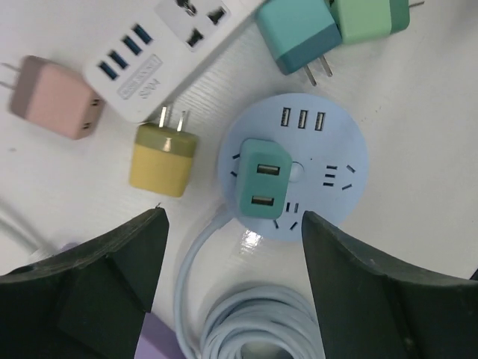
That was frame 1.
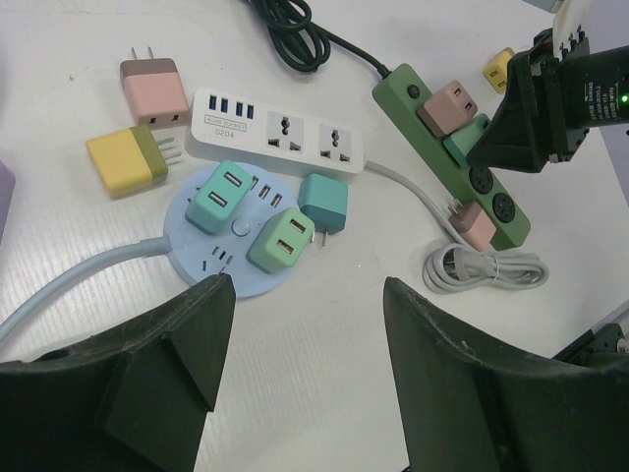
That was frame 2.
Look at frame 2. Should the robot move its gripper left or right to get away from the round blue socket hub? Right
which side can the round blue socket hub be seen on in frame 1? Right
